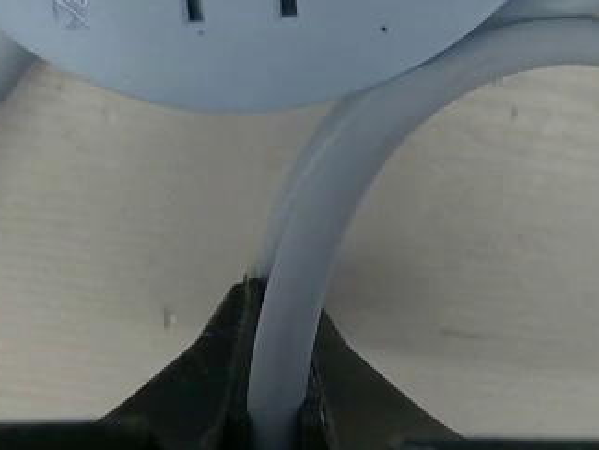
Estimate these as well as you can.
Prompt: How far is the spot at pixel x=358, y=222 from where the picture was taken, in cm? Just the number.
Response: 14.2

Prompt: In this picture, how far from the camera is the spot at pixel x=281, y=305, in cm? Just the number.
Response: 10.5

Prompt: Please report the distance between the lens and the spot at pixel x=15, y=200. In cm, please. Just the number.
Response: 14.5

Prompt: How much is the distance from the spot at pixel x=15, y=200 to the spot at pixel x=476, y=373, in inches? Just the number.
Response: 4.1

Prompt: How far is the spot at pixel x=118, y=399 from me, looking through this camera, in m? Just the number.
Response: 0.170

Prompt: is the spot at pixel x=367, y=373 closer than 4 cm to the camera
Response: no

